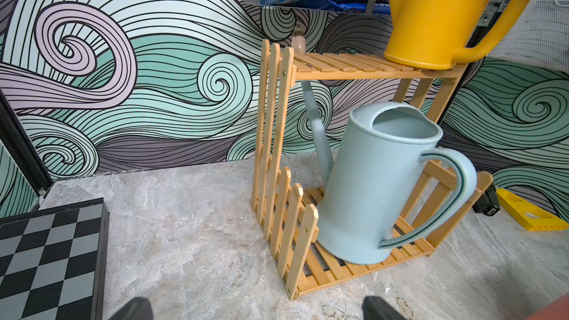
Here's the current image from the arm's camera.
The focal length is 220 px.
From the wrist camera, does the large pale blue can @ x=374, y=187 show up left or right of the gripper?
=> Right
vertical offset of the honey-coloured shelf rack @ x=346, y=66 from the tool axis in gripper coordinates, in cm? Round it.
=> Up: 9 cm
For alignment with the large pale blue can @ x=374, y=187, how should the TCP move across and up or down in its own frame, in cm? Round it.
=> Right: 16 cm and down: 5 cm
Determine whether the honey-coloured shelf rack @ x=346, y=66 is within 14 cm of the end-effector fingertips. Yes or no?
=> No
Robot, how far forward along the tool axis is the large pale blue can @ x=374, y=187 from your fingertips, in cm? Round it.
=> 20 cm
